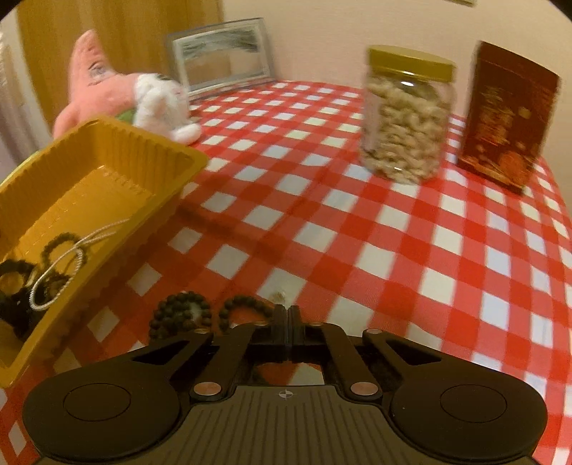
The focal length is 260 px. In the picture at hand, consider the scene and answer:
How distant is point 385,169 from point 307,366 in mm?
212

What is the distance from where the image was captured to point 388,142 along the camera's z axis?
0.239 m

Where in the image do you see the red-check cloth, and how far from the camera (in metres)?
(357, 232), 0.221 metres

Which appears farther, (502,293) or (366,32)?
(366,32)

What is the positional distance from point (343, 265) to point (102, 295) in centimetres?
21.0

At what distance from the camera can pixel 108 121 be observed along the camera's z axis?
0.246m

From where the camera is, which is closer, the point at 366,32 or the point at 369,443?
the point at 369,443

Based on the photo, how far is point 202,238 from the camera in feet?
0.763

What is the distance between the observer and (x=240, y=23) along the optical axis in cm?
43.1

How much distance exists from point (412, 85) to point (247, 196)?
0.196 metres

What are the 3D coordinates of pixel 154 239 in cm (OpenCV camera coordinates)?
(-12.7, -0.8, 23.7)

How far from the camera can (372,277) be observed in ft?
0.625

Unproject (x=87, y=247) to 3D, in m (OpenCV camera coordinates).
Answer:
(-0.201, 0.000, 0.218)

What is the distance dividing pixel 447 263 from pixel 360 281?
0.079 meters

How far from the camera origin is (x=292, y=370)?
152 millimetres

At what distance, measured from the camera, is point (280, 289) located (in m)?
0.192

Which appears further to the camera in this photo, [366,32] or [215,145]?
[366,32]

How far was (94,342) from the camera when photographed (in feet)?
0.544
